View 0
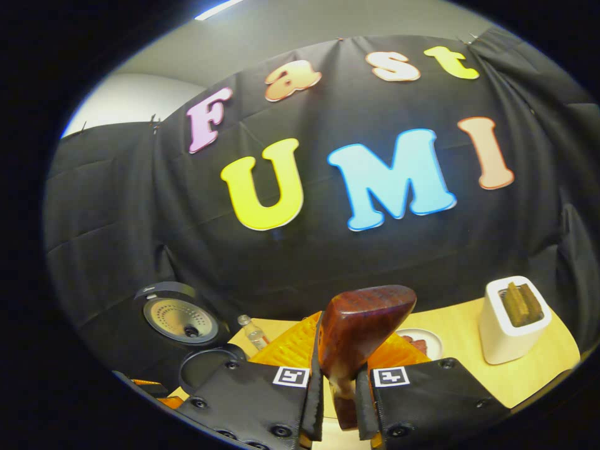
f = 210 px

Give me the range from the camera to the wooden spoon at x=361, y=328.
54 millimeters.
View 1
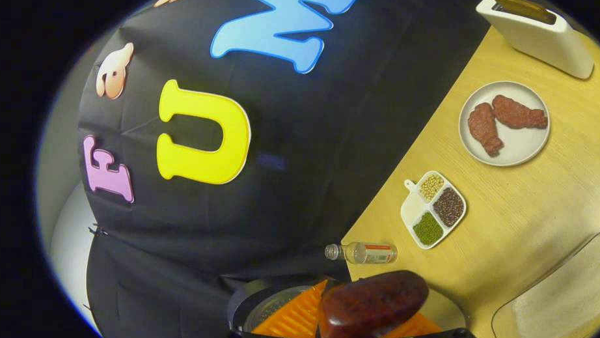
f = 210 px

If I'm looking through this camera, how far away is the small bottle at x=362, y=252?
452 millimeters.
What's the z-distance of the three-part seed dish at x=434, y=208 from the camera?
392 millimeters.
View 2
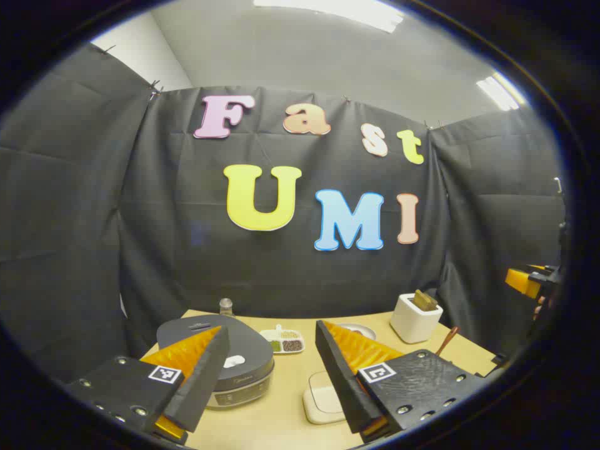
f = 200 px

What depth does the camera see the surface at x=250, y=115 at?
812 millimeters.
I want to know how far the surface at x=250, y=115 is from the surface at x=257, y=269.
818 millimeters.
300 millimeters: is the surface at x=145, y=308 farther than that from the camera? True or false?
True.
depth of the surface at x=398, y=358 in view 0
68 millimeters.
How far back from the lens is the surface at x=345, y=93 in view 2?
915 millimeters.
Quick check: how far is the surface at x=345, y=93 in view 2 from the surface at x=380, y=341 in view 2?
1430 millimeters.
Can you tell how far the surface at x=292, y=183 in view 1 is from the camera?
644 millimeters.
